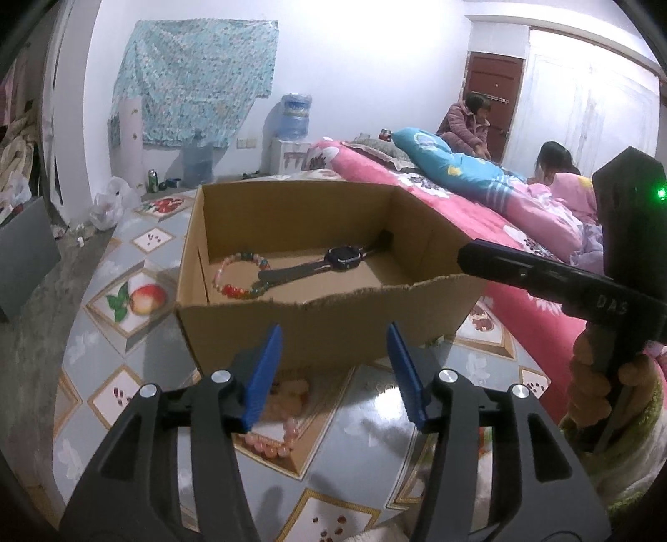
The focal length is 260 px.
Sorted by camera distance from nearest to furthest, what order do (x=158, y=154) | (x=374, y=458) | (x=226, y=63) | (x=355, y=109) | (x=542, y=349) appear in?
(x=374, y=458) → (x=542, y=349) → (x=226, y=63) → (x=158, y=154) → (x=355, y=109)

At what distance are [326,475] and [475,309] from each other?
304mm

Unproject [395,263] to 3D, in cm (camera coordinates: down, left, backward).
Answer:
(-0.3, -9.8, -40.5)

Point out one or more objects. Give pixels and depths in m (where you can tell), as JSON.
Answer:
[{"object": "pink quilt", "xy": [480, 213], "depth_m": 0.629}, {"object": "pink bead bracelet", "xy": [277, 421]}, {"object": "coloured bead bracelet", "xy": [238, 279]}, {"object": "open cardboard box", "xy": [292, 329], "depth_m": 0.169}, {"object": "dark watch", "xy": [344, 257], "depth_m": 0.369}]

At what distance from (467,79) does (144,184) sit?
141.40 inches

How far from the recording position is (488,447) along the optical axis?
174mm

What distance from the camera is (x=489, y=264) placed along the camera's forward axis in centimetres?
12.0

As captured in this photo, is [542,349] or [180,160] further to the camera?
[180,160]

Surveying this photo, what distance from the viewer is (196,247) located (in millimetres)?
220

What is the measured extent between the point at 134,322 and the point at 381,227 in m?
0.392

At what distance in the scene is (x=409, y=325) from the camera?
0.229m

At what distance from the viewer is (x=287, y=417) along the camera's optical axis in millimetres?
189

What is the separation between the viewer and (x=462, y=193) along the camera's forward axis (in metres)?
0.735

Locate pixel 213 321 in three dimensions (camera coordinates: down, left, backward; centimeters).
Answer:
(3.4, 7.4, -14.1)

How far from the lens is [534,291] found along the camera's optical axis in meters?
0.100

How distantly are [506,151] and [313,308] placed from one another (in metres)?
2.968

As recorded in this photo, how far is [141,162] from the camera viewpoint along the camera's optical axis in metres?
1.436

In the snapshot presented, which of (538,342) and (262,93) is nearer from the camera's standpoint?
(538,342)
